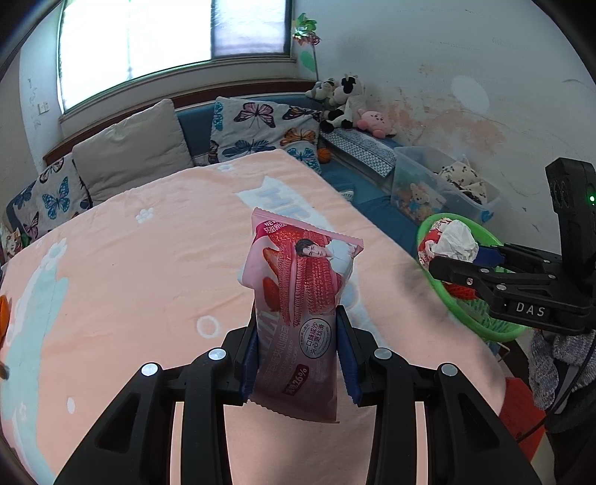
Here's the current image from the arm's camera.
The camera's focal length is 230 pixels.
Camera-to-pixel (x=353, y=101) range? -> Approx. 104.0 centimeters.
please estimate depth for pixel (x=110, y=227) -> Approx. 33.1 centimeters.
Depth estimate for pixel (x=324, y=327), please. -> Approx. 10.2 centimeters.
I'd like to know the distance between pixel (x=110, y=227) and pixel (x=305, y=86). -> Approx. 158.9 centimeters.
